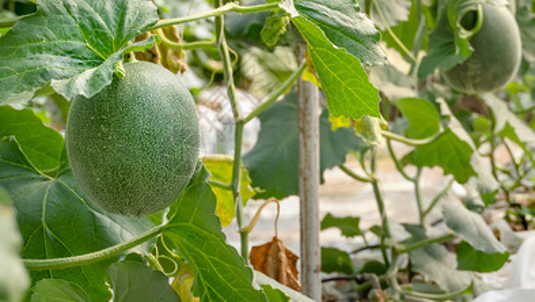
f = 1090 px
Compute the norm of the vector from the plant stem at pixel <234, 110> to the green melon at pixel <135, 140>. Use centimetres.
35 centimetres

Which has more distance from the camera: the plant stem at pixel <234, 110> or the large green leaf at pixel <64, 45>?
the plant stem

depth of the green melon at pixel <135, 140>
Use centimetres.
99 centimetres

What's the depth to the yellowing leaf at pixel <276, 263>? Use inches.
55 inches

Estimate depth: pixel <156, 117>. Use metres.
1.00 metres

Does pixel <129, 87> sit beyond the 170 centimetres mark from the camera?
no

